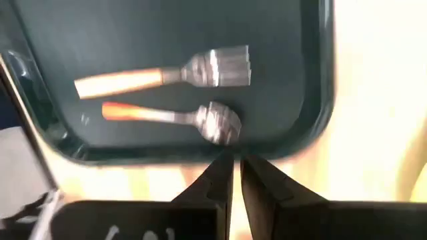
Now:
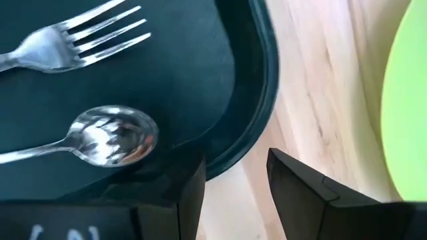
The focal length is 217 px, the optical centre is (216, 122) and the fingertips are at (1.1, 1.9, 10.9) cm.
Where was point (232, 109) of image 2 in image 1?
[293, 131]
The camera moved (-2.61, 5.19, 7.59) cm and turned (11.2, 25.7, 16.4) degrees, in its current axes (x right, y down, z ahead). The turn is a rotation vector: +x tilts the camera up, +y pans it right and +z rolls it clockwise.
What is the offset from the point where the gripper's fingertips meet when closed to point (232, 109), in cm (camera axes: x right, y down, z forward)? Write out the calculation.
In image 1: (293, 131)
Lens distortion: small
Corrected for the turn = (293, 131) rotated by (-11.2, -25.7, -16.4) degrees = (200, 165)
Disparity in y = 165 - 109 = 56 px
Pixels from centre = 165 - 122 = 43 px
Depth = (focal length * move down - pixels from centre * move ahead) / disparity = (217 * 5.19 - 43 * 7.59) / 56 = (1126.23 - 326.37) / 56 = 799.86 / 56 = 14.3 cm
Right of the camera = (x - centre x) * depth / focal length = (232 - 216) * 14.3 / 217 = 1.1 cm
Down from the camera = (y - centre y) * depth / focal length = (109 - 122) * 14.3 / 217 = -0.9 cm
From the fingertips = (right, down, depth) - fingertips = (1.1, -0.9, 14.3) - (1.1, 1.9, 10.9) = (0.0, -2.8, 3.4) cm
Would the fingertips close on that exact spot? no
